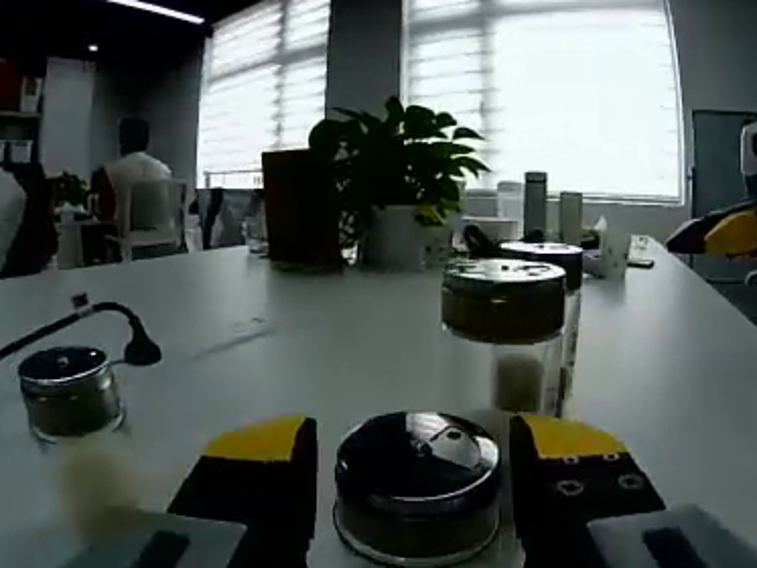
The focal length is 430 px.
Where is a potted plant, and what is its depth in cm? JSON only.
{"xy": [400, 165], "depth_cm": 89.7}
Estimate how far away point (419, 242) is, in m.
0.902
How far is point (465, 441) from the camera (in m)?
0.105
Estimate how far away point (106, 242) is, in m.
2.093
